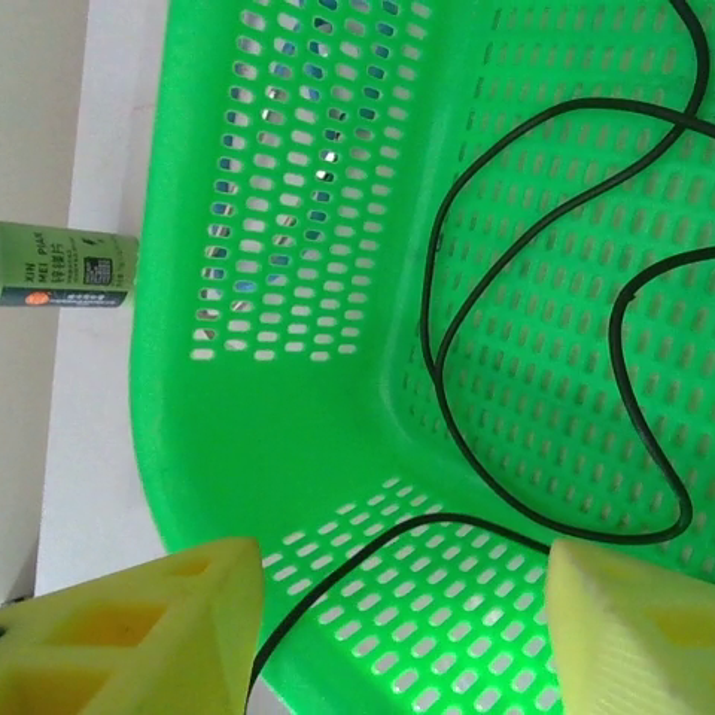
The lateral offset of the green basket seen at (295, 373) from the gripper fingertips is 4 cm left.
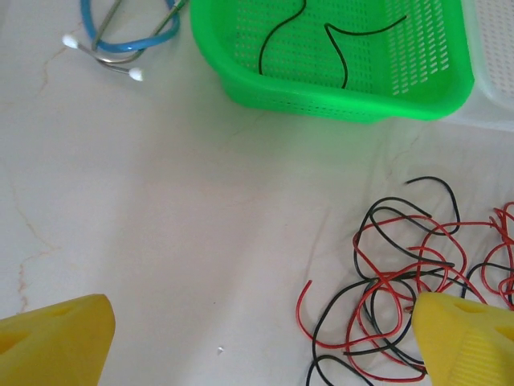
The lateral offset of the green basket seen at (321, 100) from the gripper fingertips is 5 cm right.
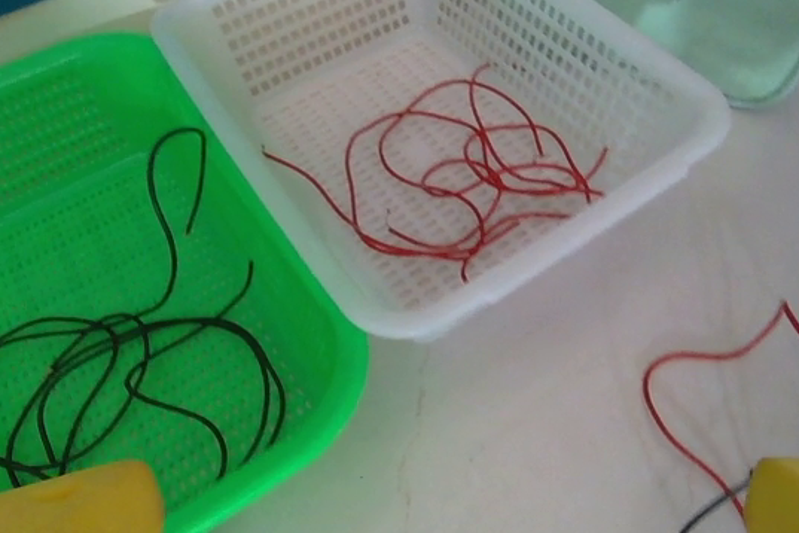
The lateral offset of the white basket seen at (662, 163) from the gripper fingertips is 12 cm right.
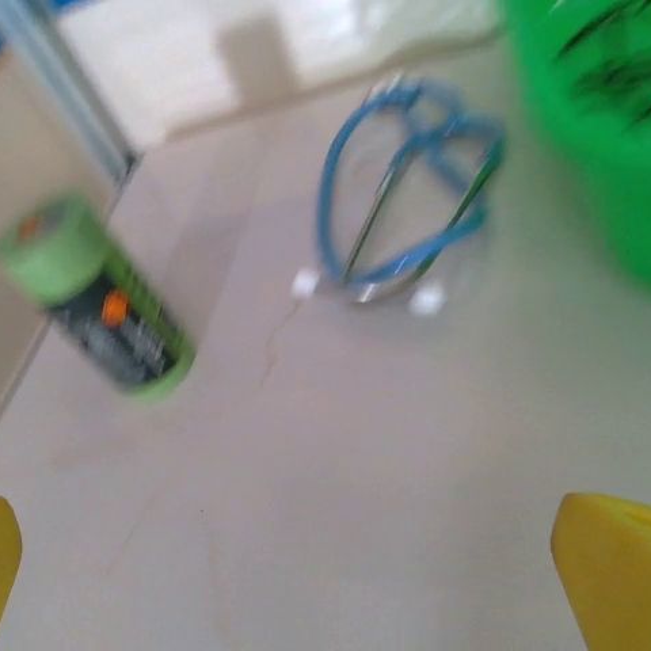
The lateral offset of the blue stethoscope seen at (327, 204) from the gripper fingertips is 3 cm right.
